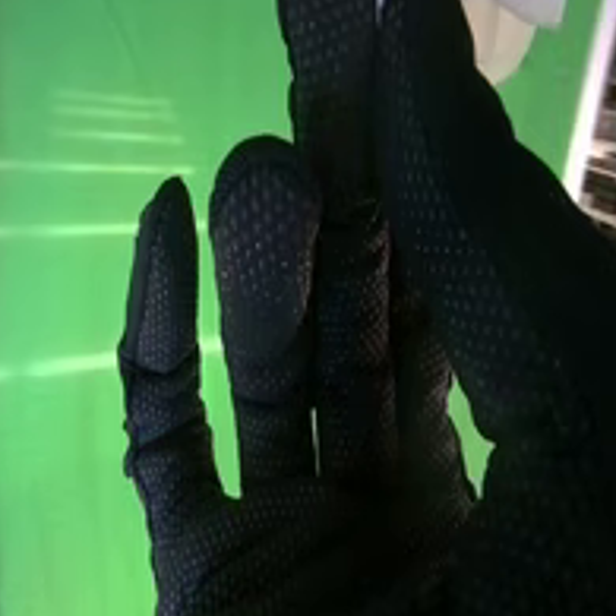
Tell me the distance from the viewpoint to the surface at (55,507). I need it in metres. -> 0.774
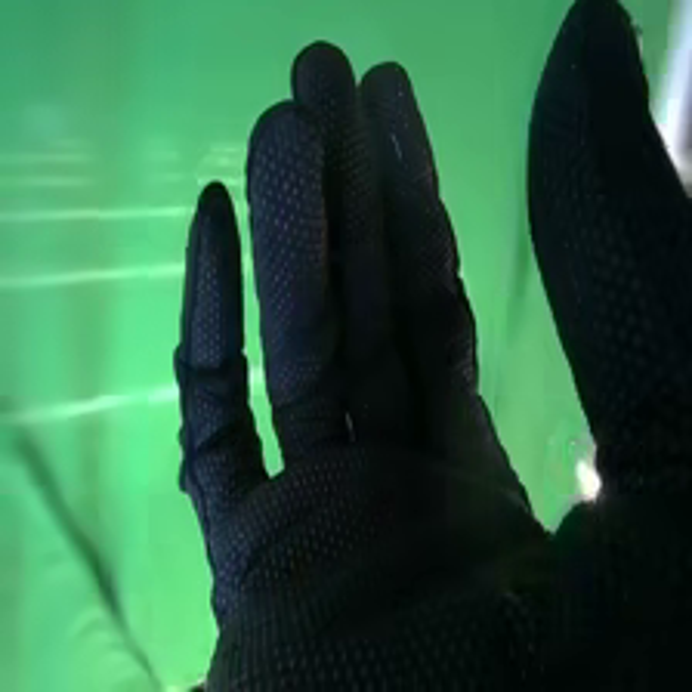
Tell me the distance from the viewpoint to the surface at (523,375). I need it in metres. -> 1.067
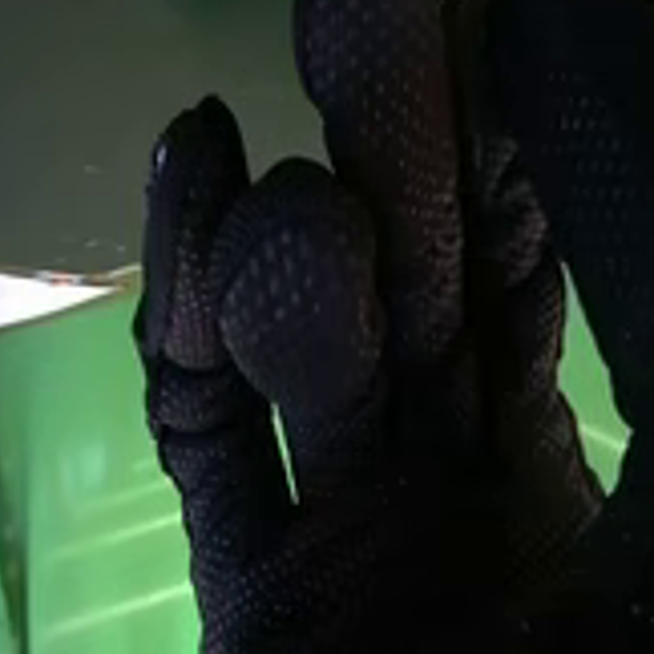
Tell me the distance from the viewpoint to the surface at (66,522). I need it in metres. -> 0.917
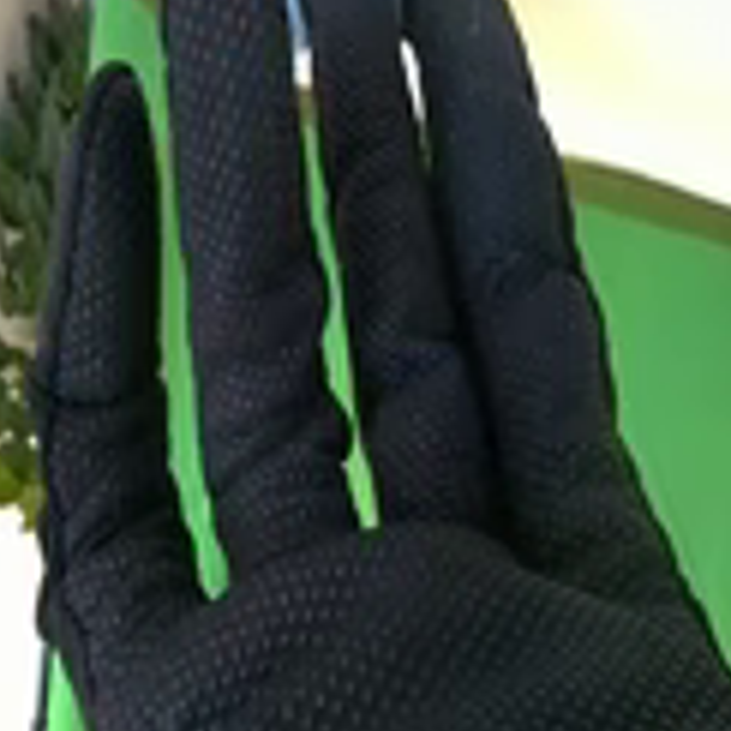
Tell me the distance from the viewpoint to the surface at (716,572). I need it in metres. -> 0.686
